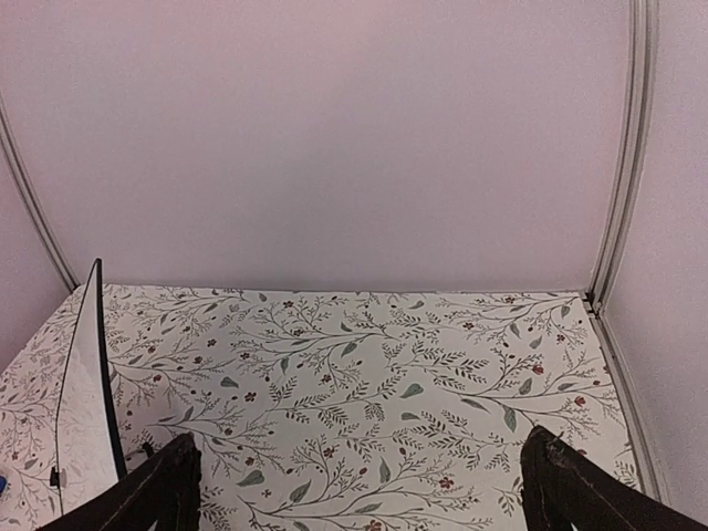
3D dist the surface at (399, 300) to the surface at (313, 321) = 14 cm.
the surface at (445, 262) depth estimate = 60 cm.
sensor-to-surface at (105, 79) distance = 49 cm.
the surface at (399, 300) depth from viewpoint = 61 cm.
